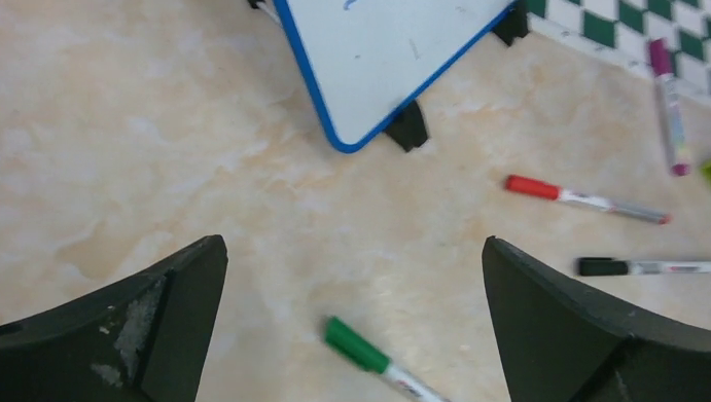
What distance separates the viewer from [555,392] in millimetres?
94

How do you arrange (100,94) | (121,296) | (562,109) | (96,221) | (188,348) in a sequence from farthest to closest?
(562,109) → (100,94) → (96,221) → (188,348) → (121,296)

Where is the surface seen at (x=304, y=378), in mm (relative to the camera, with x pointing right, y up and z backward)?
(-28, -98, -245)

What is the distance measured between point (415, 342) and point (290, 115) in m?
0.17

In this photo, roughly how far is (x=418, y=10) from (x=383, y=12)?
34mm

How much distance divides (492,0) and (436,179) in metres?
0.15

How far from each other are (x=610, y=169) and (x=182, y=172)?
1.067 ft

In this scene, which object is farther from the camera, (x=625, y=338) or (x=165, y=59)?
(x=165, y=59)

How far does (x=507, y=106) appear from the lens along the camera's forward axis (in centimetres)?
35.2

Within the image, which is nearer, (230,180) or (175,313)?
(175,313)

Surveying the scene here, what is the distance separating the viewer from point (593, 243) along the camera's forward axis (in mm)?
330

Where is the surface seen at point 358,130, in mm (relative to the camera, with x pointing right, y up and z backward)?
(2, 44, -273)

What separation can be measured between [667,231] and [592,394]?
1.125ft

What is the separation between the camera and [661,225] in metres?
0.35

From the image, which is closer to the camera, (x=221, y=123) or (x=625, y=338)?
(x=625, y=338)

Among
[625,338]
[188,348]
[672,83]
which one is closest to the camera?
[625,338]

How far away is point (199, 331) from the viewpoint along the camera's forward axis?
126mm

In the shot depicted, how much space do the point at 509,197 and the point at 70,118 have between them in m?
0.29

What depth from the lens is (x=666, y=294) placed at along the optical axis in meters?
0.33

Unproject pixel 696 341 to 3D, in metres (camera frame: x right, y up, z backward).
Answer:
(0.053, -0.022, -0.069)

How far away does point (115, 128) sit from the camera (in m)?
0.26

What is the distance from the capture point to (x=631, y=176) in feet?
1.19

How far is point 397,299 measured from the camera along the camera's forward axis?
0.901 feet
